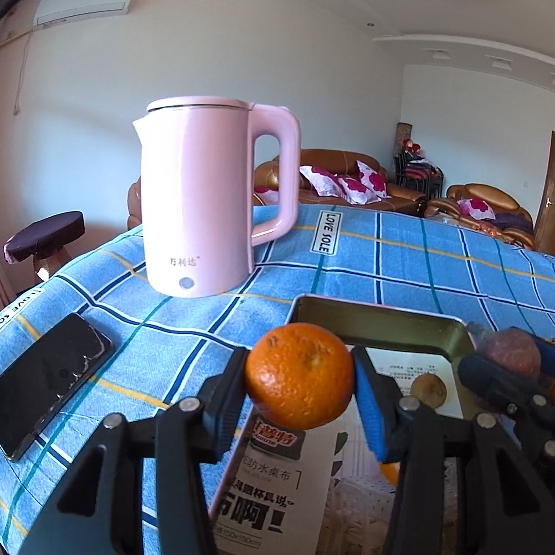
How wide do my fingers need to spread to hold the orange mandarin at pixel [300, 376], in m? 0.043 m.
Tell me which of the small brownish fruit at pixel [428, 390] and the metal tray at pixel [377, 326] is more distant from the lens. The metal tray.
Let me know the depth of the orange mandarin at pixel [300, 376]. Report lengths in m. 0.093 m.
If I drew a straight line from the orange mandarin at pixel [300, 376] to the pink kettle at pixel [202, 197], how long would it be, in m? 0.218 m.
